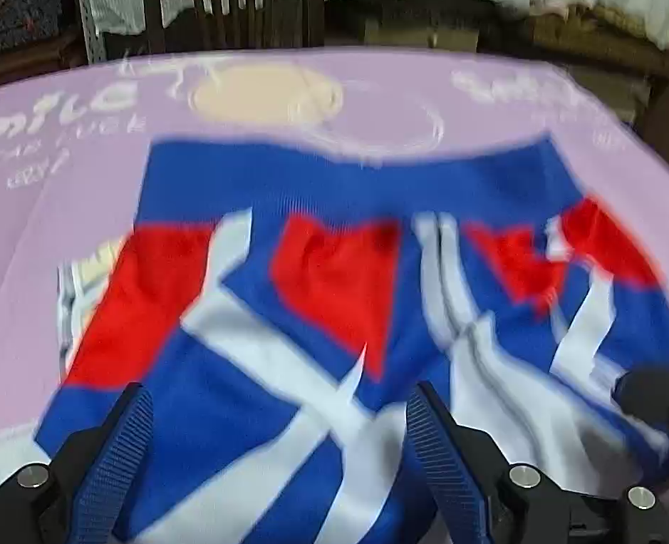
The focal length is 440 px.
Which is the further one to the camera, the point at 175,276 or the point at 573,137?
the point at 573,137

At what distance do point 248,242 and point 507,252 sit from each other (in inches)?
5.17

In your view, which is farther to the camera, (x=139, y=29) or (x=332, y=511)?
(x=139, y=29)

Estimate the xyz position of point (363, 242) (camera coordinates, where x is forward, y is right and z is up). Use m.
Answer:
(0.200, 0.013, 0.013)

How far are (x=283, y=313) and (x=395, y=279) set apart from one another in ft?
0.174

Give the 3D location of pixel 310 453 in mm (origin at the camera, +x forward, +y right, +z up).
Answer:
(126, -6, -55)

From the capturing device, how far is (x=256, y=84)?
43.3cm

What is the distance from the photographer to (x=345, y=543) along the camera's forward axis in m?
0.107

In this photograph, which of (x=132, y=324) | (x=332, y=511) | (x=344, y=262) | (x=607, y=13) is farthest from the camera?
(x=607, y=13)

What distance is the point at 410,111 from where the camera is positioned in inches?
16.73

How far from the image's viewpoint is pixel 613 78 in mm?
1159

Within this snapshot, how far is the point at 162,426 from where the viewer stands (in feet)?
0.405

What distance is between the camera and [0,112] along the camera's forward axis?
373mm

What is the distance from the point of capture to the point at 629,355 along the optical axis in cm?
18.7

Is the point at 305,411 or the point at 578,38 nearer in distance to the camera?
the point at 305,411

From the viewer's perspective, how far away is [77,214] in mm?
266

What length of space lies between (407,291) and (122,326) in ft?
0.395

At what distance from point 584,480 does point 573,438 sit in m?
0.018

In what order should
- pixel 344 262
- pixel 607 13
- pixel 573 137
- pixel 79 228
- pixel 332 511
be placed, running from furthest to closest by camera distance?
pixel 607 13, pixel 573 137, pixel 79 228, pixel 344 262, pixel 332 511

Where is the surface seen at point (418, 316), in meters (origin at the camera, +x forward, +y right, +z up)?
(0.181, 0.035, -0.019)

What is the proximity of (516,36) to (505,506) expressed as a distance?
1354 millimetres

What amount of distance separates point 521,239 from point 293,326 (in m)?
0.141

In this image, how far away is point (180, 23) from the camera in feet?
2.629
